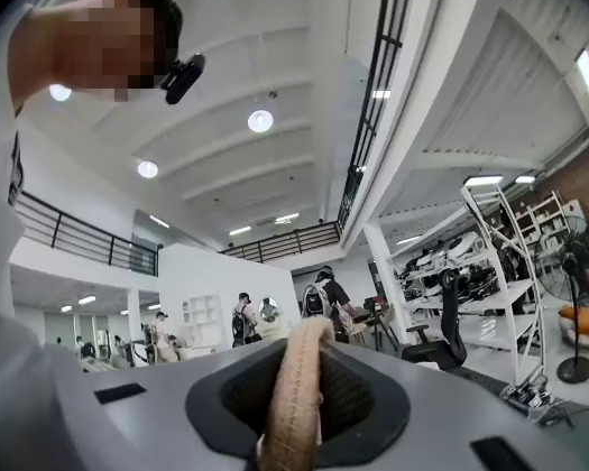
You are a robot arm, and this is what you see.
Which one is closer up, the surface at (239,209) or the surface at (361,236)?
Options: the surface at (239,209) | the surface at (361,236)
the surface at (361,236)
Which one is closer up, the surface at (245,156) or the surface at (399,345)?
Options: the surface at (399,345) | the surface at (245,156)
the surface at (399,345)
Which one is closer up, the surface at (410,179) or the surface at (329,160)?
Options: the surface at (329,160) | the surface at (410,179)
the surface at (410,179)
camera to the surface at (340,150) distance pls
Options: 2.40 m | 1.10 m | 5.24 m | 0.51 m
5.24 m
